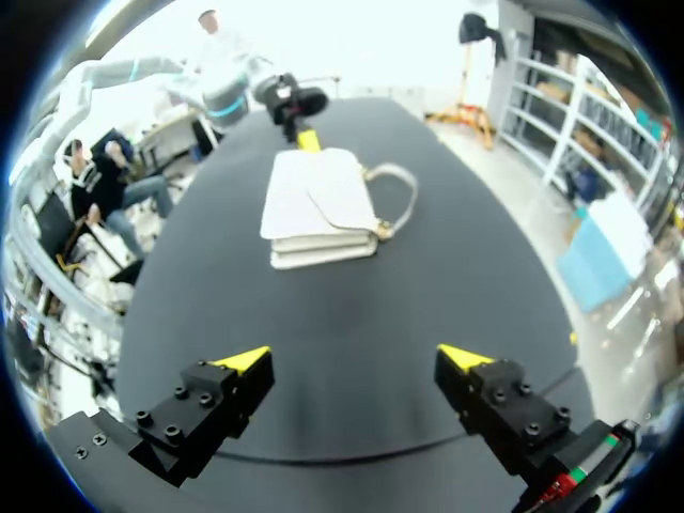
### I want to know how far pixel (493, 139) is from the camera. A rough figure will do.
261 cm

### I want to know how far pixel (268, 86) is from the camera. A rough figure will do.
34 cm

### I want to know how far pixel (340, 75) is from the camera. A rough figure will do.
183 cm

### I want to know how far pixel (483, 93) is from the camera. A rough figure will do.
216 cm

